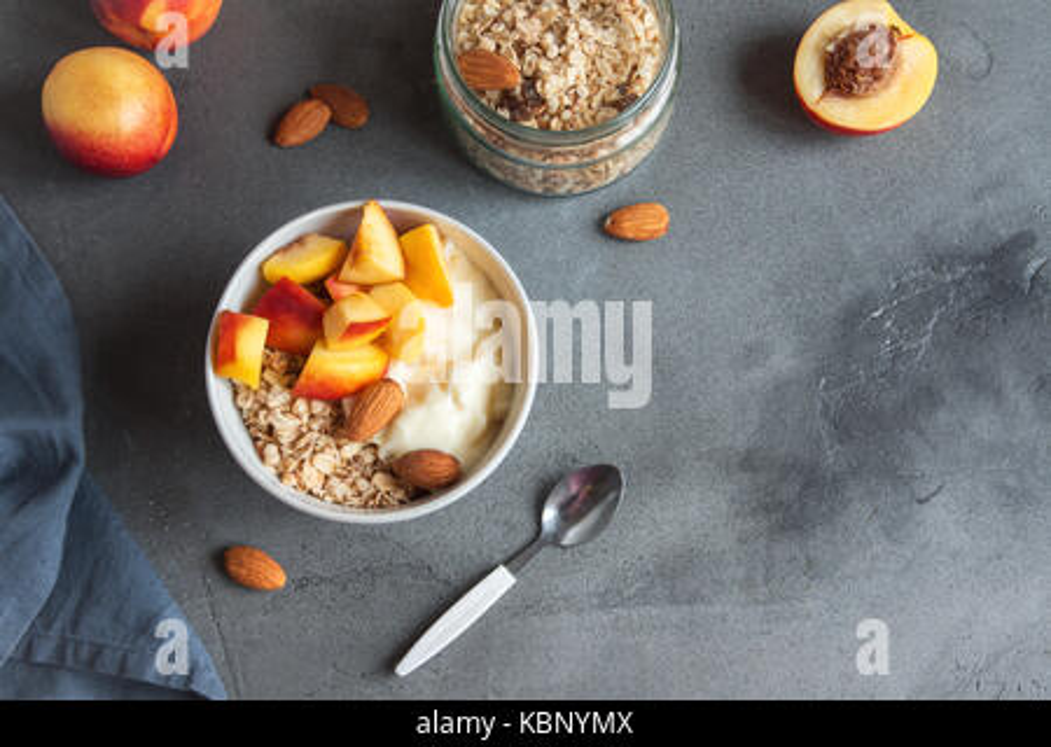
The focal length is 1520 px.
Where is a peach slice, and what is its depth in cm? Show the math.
Location: (339, 372)
Opposite edges: (295, 386), (388, 358)
Size in the image = √((388 - 295)² + (386 - 358)²) = 97 px
Actual size ≈ 3.6 cm
Distance = focal length × actual size / size in the image = 1520 × 3.6 / 97 = 56.4 cm
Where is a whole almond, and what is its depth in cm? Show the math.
Location: (638, 222)
Opposite edges: (606, 225), (669, 218)
Size in the image = √((669 - 606)² + (225 - 218)²) = 63 px
Actual size ≈ 2.6 cm
Distance = focal length × actual size / size in the image = 1520 × 2.6 / 63 = 62.7 cm
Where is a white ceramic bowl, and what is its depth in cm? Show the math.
Location: (346, 227)
Opposite edges: (220, 428), (521, 288)
Size in the image = √((521 - 220)² + (428 - 288)²) = 332 px
Actual size ≈ 12.7 cm
Distance = focal length × actual size / size in the image = 1520 × 12.7 / 332 = 58.1 cm
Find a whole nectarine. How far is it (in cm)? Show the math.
Location: (110, 110)
Opposite edges: (52, 71), (166, 150)
Size in the image = √((166 - 52)² + (150 - 71)²) = 139 px
Actual size ≈ 5.4 cm
Distance = focal length × actual size / size in the image = 1520 × 5.4 / 139 = 59.1 cm
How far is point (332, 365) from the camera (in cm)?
56.1
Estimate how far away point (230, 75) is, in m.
0.634
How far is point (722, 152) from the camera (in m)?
0.640
